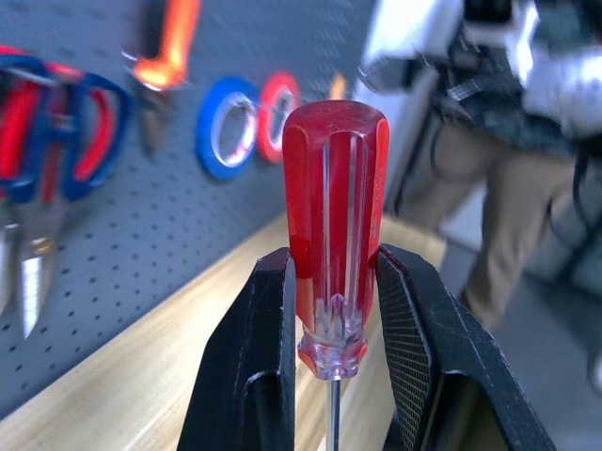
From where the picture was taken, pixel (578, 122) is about 0.327m away.
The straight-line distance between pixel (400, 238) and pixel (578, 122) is 0.402m.
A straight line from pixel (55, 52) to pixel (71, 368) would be 0.284m long.
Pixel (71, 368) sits 0.355m from the camera.
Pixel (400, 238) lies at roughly 0.708m from the camera.
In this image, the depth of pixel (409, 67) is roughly 0.289m.
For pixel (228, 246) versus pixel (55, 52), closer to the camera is pixel (55, 52).
